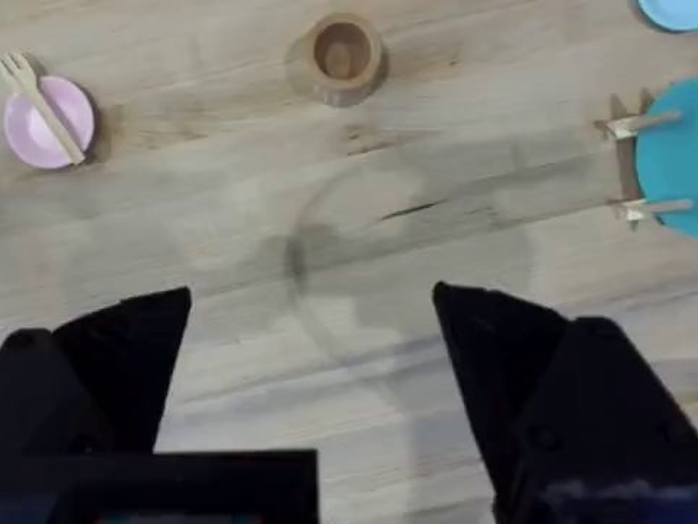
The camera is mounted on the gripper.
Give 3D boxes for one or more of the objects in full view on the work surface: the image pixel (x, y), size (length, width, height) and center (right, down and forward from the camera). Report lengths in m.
- wooden cup: [339, 61]; [0.084, 0.061, 0.058]; [-0.009, -0.156, 0.426] m

